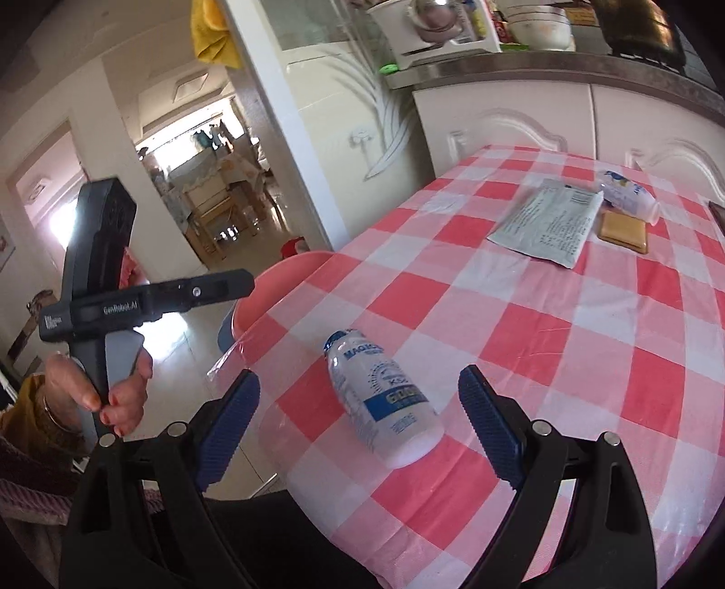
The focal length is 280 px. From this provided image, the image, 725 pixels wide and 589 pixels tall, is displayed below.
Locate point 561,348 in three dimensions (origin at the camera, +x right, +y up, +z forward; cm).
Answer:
(13.7, -3.6, 14.8)

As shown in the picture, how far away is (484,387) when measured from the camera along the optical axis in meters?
0.090

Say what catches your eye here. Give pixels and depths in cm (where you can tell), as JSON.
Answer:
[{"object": "small flat yellow packet", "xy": [622, 232]}, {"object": "flat grey printed packet", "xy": [548, 222], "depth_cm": 22.1}, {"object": "small white bottle", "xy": [385, 403], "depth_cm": 13.2}]

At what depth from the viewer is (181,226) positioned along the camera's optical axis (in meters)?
2.007

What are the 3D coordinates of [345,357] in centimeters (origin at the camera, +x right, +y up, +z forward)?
(-0.8, -3.8, 16.6)

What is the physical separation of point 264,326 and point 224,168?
2374mm

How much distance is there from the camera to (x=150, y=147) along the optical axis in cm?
331.2

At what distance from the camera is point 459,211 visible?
316 mm

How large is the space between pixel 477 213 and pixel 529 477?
0.306 metres

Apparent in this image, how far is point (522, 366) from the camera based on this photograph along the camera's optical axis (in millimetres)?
154

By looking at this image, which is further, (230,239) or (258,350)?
(230,239)

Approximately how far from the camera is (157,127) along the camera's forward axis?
3.296m

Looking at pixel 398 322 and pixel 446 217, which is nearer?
pixel 398 322

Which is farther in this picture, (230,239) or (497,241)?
(230,239)

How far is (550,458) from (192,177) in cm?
234.7

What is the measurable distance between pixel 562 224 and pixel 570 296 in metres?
0.086

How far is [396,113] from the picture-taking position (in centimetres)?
59.4

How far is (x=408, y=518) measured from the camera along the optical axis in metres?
0.111
